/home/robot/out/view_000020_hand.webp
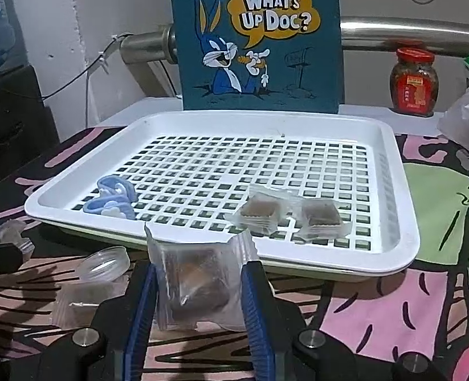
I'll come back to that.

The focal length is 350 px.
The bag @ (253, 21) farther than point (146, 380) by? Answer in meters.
about 0.324 m
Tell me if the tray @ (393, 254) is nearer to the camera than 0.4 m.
yep
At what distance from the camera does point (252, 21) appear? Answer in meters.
about 0.492 m
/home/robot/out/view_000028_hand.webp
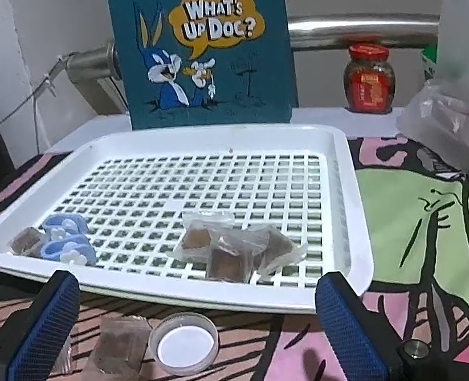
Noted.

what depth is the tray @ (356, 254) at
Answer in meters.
about 0.201 m
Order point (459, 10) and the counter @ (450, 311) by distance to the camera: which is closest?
the counter @ (450, 311)
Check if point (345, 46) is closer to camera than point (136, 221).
nope
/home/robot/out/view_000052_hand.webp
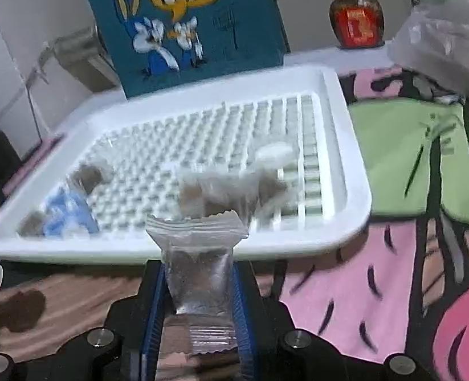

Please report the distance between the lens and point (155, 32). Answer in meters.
about 0.482 m
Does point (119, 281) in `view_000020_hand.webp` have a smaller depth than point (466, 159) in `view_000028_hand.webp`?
yep
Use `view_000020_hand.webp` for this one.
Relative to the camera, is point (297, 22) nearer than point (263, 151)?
nope
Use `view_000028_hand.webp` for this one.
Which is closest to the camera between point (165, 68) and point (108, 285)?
point (108, 285)
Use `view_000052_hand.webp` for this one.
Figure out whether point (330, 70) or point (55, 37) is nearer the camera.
point (330, 70)
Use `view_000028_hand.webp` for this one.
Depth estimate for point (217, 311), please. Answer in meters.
about 0.220 m
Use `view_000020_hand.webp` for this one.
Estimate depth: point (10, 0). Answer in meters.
about 0.527 m
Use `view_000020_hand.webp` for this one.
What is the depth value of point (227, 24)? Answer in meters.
about 0.505 m
